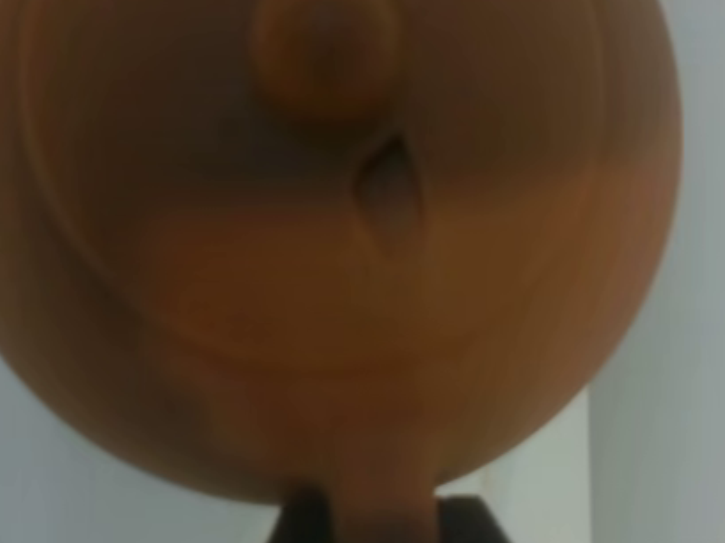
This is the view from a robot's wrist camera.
What distance separates the spot at pixel (601, 460) from the spot at pixel (444, 511) in mm?

282 mm

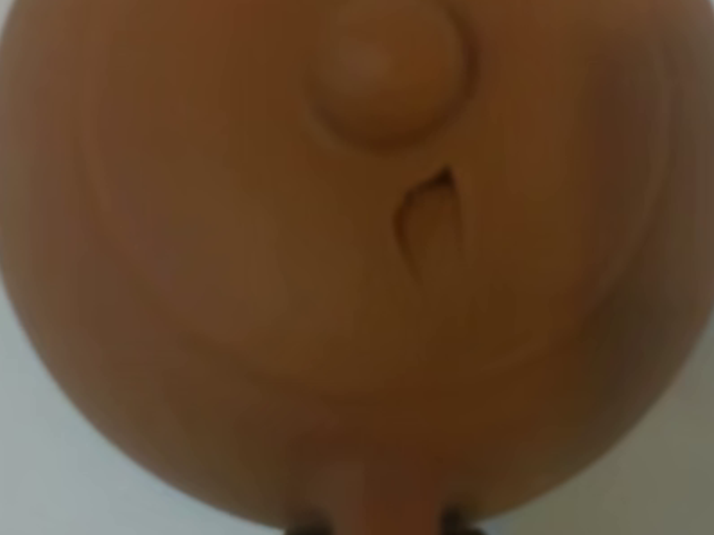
What distance separates the spot at pixel (47, 469) from the spot at pixel (88, 482) in mm?

11 mm

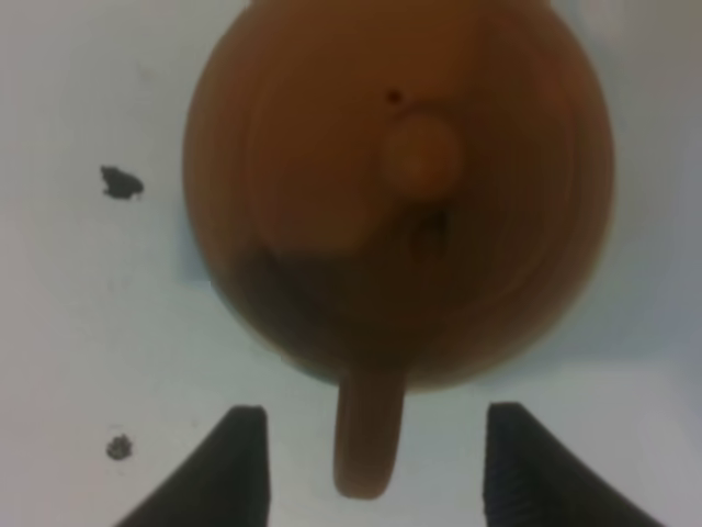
What distance separates the spot at pixel (237, 449) from the spot at pixel (608, 49) in mm?

147 mm

